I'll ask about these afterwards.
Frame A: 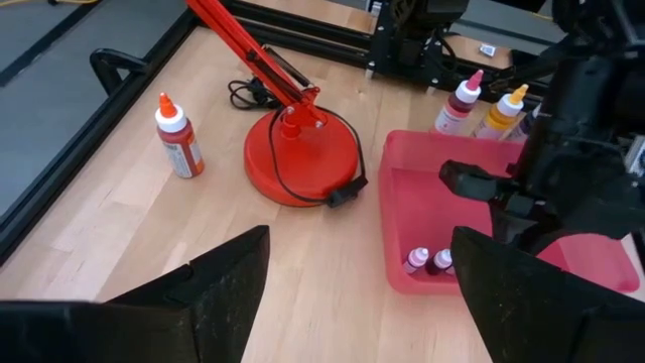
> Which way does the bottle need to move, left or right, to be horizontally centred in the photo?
Right.
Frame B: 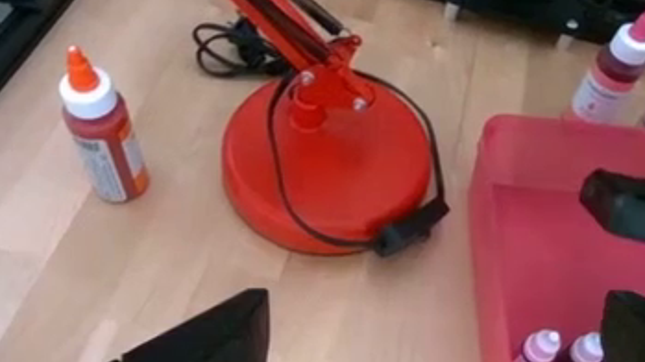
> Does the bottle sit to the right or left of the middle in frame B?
Left.
